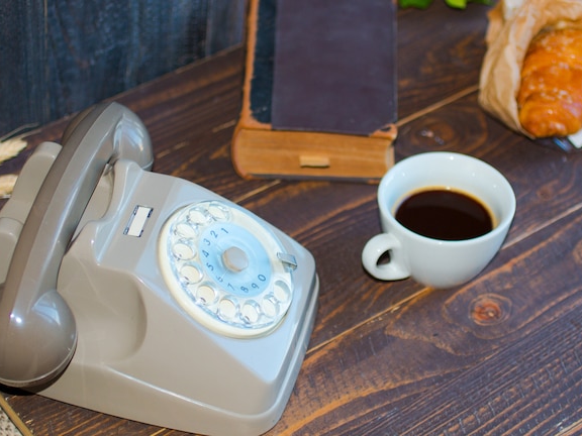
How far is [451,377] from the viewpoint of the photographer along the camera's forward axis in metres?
0.79

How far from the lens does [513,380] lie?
2.60 ft

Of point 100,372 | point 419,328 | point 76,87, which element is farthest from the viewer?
point 76,87

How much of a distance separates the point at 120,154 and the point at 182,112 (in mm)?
272

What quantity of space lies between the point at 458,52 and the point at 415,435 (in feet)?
1.72

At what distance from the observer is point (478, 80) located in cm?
107

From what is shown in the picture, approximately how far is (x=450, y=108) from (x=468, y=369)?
351mm

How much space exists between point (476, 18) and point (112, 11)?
46 centimetres

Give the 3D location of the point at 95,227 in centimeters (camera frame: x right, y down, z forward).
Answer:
(-15, 1, 68)

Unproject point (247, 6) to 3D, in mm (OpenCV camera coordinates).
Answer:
(-53, -257, 1081)

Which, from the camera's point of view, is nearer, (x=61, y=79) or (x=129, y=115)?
(x=129, y=115)

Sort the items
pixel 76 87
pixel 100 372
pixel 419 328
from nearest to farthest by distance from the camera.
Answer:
pixel 100 372, pixel 419 328, pixel 76 87

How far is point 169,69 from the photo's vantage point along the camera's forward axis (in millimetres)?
1069

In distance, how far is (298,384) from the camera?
0.79m

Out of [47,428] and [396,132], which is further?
[396,132]

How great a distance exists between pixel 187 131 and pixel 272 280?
0.30 m

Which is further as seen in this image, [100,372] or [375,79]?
[375,79]

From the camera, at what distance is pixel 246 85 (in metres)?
0.93

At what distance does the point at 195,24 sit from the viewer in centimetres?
105

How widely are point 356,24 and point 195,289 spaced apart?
0.42m

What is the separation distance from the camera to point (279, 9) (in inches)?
39.4

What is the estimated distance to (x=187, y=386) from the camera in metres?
0.70

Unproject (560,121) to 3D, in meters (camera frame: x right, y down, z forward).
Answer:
(0.28, -0.10, 0.94)
